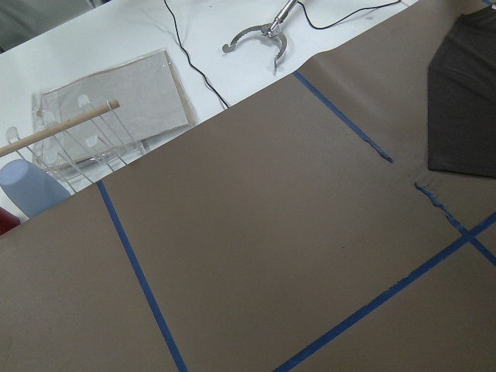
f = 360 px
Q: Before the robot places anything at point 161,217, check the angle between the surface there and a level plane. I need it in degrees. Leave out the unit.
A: 0
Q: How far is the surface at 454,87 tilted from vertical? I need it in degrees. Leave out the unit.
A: 89
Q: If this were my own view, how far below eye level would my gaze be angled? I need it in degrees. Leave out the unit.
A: 59
